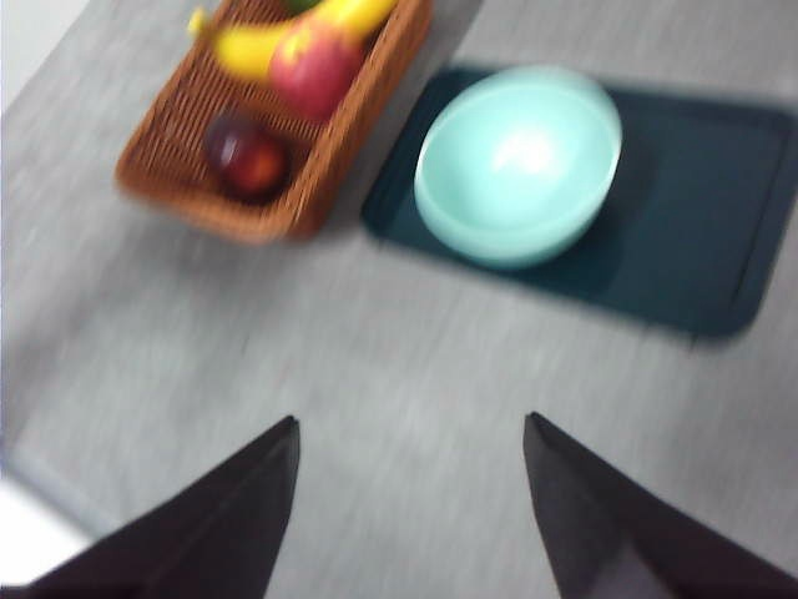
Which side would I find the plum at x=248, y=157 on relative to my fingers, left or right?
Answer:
left
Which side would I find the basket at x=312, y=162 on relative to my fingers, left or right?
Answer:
left
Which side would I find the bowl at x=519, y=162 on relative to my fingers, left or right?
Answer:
right
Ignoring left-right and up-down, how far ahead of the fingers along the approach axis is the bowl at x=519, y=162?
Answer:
29.3 centimeters
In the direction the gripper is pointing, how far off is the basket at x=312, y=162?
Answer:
28.9 centimeters
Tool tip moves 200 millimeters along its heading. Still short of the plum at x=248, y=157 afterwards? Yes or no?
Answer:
yes
